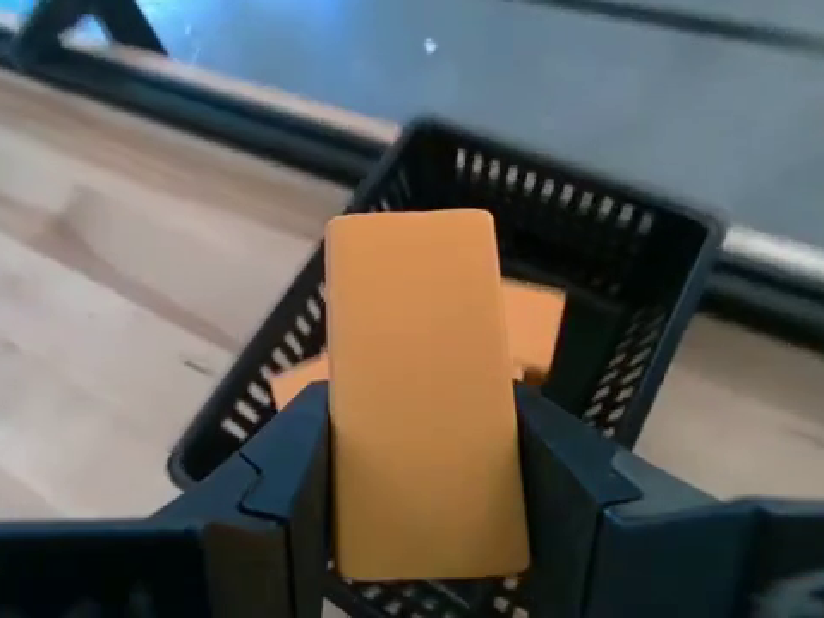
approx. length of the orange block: 5.7 cm.
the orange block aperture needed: 2.8 cm.
